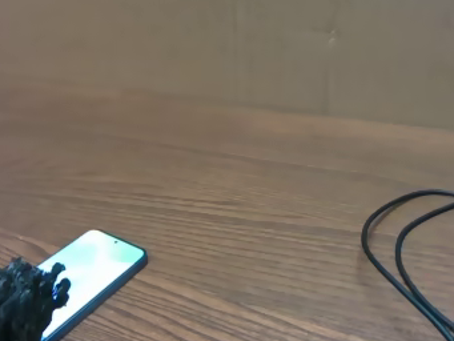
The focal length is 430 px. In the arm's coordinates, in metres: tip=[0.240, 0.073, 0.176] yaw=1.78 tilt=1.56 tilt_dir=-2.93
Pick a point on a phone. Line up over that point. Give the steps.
Phone: at (103, 260)
Where the gripper would land: below the image
Offset right in the image ≈ -0.140 m
Offset up in the image ≈ 0.211 m
Image right, in the arm's axes = (cos(yaw), sin(yaw)) = (cos(1.78), sin(1.78)) = (-0.208, 0.978)
Image up, in the arm's axes = (-sin(yaw), cos(yaw)) = (-0.978, -0.208)
Move = offset right · image right + offset up · image up = -0.140 · (-0.208, 0.978) + 0.211 · (-0.978, -0.208) = (-0.177, -0.181) m
Target = tip + move = (0.240, 0.073) + (-0.177, -0.181) = (0.063, -0.108) m
Length of the move = √((-0.177)² + (-0.181)²) = 0.253 m
Lined up already (within 0.02 m)? 0.253 ≥ 0.02, so no
